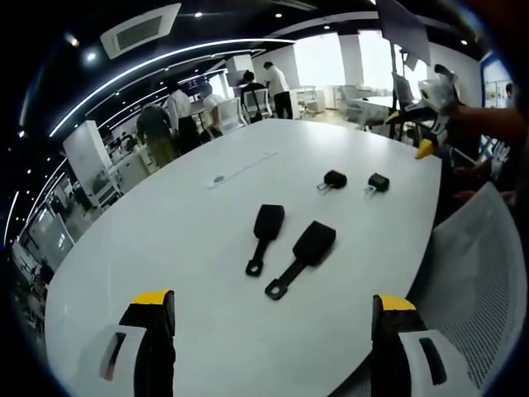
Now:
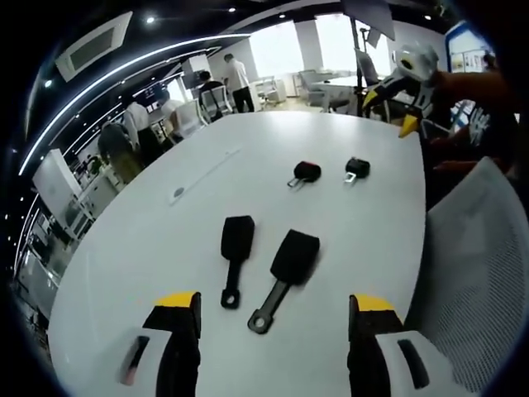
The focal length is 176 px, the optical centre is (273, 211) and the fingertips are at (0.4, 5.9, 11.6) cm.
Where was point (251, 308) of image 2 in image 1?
[271, 278]
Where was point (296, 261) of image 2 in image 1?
[316, 244]
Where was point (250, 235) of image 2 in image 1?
[280, 221]
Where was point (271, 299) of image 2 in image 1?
[288, 273]
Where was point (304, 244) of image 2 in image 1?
[323, 233]
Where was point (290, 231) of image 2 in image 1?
[313, 221]
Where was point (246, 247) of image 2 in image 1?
[275, 230]
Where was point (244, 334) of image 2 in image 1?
[261, 297]
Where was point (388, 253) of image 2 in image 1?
[393, 255]
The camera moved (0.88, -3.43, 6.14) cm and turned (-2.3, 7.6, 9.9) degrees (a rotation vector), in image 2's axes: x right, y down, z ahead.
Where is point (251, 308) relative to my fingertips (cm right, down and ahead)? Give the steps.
Match in image 1: (271, 278)
Lens distortion: too large to triangulate
Depth ≈ 22.7 cm
Right of the camera ≈ -3.1 cm
Down from the camera ≈ 14.2 cm
From the fingertips = (right, down, depth) − fingertips = (-3.1, 14.2, 22.7) − (0.4, 5.9, 11.6) = (-3.5, 8.3, 11.1) cm
Would closing now pinch that exact spot? no
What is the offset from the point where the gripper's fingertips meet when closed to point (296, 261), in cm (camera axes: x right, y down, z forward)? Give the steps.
Match in image 1: (316, 244)
Lens distortion: too large to triangulate
Depth ≈ 23.3 cm
Right of the camera ≈ 3.3 cm
Down from the camera ≈ 6.9 cm
From the fingertips = (right, down, depth) − fingertips = (3.3, 6.9, 23.3) − (0.4, 5.9, 11.6) = (2.9, 1.0, 11.7) cm
Would closing now pinch that exact spot? no
